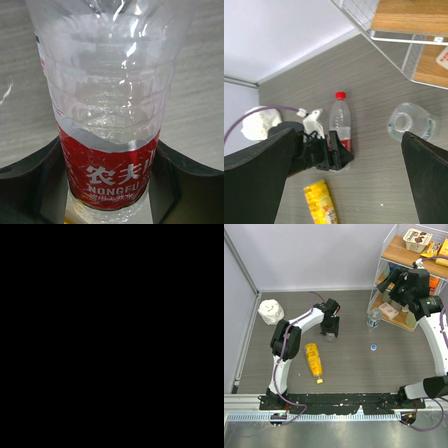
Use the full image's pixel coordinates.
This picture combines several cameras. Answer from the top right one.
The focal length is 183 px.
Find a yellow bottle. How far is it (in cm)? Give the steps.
Position in the image: (319, 203)
Endpoints: (309, 208), (332, 200)
Apparent span = √((332 - 309)² + (208 - 200)²) = 24 px
True span ≈ 7.1 cm
Distance from the camera = focal length × true span / apparent span = 183 × 7.1 / 24 = 54.1 cm
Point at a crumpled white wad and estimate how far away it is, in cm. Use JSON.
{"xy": [259, 124], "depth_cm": 68.5}
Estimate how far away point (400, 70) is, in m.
0.39
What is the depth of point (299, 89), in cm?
71.8
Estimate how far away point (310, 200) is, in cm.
53.3
